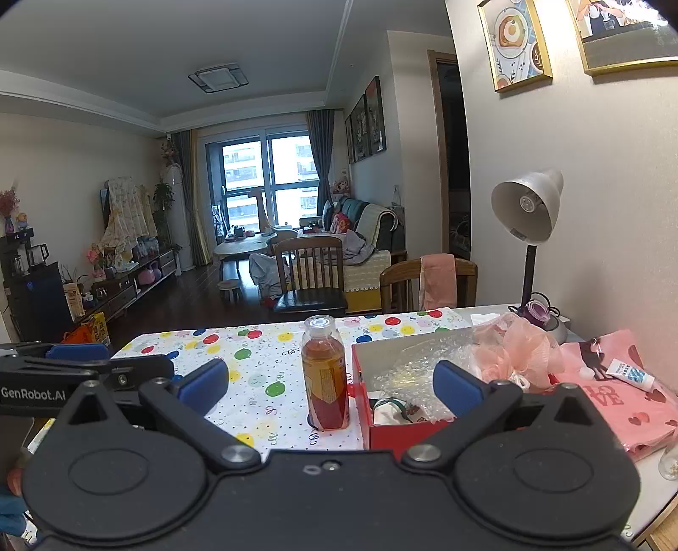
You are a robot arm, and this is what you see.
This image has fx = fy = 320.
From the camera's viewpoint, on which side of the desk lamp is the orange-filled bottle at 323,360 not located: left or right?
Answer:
right
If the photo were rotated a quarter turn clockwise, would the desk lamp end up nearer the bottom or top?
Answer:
bottom
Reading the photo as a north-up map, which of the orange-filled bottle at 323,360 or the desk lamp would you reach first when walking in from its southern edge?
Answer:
the orange-filled bottle
